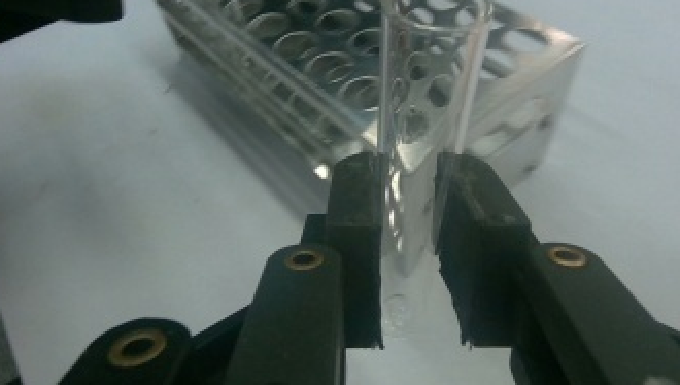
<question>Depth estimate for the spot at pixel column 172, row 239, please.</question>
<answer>Its depth is about 23.4 centimeters.</answer>
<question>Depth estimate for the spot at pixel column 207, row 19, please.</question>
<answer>Its depth is about 23.2 centimeters.</answer>
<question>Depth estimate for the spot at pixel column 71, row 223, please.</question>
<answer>Its depth is about 25.0 centimeters.</answer>
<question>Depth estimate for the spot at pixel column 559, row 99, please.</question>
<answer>Its depth is about 19.6 centimeters.</answer>
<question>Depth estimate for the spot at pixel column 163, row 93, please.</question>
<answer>Its depth is about 31.1 centimeters.</answer>
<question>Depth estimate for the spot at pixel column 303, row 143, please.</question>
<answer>Its depth is about 23.0 centimeters.</answer>
